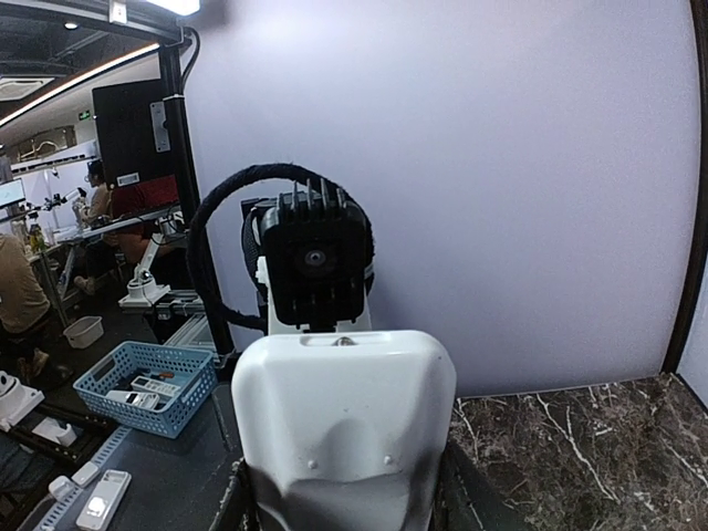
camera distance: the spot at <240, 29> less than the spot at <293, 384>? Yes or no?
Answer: no
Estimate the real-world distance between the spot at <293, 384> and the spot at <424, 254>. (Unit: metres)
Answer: approx. 0.592 m
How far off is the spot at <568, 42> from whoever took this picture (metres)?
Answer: approx. 0.482 m
